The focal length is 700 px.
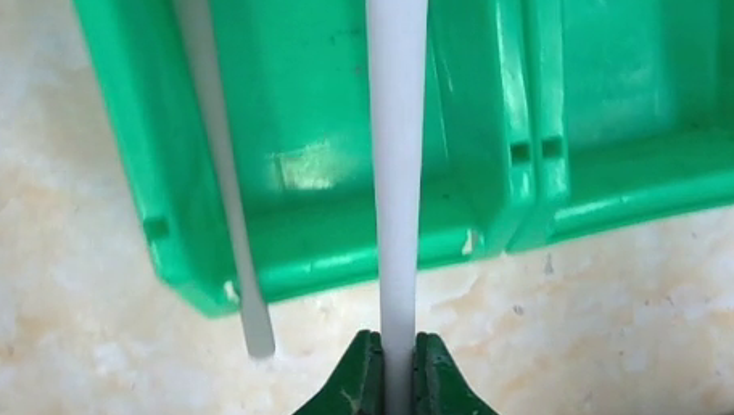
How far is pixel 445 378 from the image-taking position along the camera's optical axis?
0.364 feet

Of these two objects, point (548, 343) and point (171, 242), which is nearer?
point (171, 242)

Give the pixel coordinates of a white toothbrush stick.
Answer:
[395, 116]

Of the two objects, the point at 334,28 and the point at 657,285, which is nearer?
the point at 334,28

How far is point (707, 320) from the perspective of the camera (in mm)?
341

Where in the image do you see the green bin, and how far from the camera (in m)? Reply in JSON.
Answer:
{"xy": [672, 36], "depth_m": 0.286}

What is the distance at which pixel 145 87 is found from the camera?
0.203 meters

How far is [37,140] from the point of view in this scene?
0.890ft

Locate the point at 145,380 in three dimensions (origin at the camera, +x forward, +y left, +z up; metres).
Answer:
(0.310, 0.099, -0.078)

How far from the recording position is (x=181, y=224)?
0.696 ft

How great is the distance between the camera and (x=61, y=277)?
29.0cm

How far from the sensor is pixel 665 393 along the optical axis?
0.353 m

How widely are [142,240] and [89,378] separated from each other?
7.1 centimetres

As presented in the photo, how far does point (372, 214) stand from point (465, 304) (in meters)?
0.076

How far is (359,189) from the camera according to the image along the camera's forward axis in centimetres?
29.1

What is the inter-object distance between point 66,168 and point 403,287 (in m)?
0.195

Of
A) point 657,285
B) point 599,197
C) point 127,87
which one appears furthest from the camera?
point 657,285

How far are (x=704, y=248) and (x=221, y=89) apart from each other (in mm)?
236

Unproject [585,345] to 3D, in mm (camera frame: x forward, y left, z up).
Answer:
(336, -108, -68)
